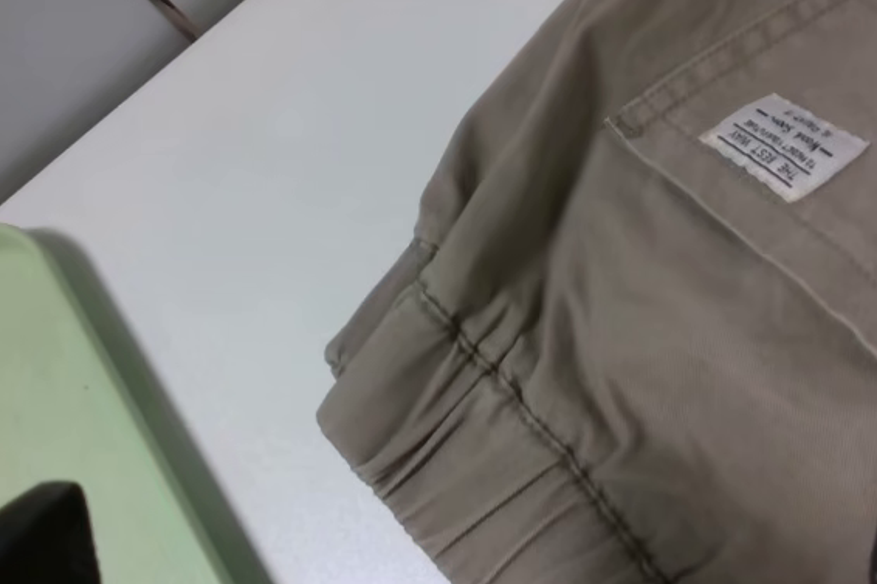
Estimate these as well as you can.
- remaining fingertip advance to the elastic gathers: 9 cm
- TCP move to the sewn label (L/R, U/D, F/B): 8 cm right / 2 cm up / 12 cm forward
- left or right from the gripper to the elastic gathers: Right
